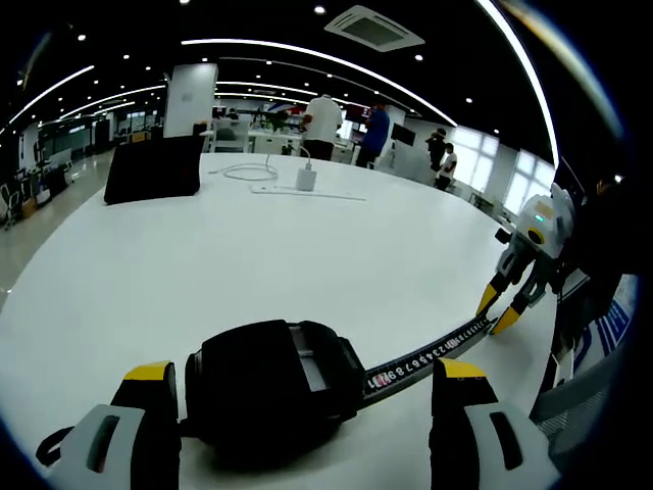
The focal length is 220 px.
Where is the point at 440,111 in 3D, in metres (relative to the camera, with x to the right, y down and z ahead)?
(3.262, -3.835, 3.996)

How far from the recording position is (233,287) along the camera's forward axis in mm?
205

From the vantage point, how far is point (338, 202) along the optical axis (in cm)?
49.1

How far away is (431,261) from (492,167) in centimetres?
591.1

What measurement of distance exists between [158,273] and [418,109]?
7027 millimetres

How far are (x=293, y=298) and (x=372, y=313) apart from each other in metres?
0.08

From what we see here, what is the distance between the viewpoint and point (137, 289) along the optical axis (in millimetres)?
165

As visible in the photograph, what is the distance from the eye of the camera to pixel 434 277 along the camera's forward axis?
0.981 ft

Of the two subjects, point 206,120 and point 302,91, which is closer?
point 206,120

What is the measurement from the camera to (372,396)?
131 mm

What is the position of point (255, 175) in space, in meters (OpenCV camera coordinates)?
(-0.168, -0.234, 0.562)

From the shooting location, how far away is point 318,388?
0.07 metres

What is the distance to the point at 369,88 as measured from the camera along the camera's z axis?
4.24 metres

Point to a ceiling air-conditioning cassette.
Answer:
[374, 28]

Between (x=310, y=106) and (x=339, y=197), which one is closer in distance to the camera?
(x=339, y=197)

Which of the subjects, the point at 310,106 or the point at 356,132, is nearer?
the point at 310,106

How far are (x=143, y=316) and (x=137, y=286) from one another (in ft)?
0.15

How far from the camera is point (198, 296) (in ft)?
0.60
